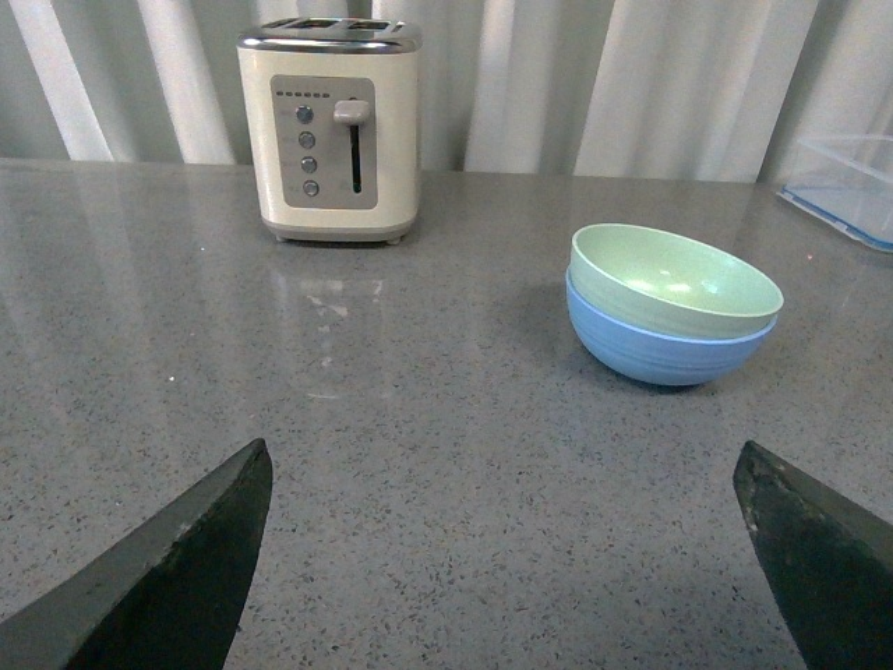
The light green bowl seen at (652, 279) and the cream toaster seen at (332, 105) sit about 0.294 m from each other.
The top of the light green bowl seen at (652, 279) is 0.078 m above the work surface.
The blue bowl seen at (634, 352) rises 0.050 m from the work surface.
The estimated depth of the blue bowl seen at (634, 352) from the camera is 0.342 m.
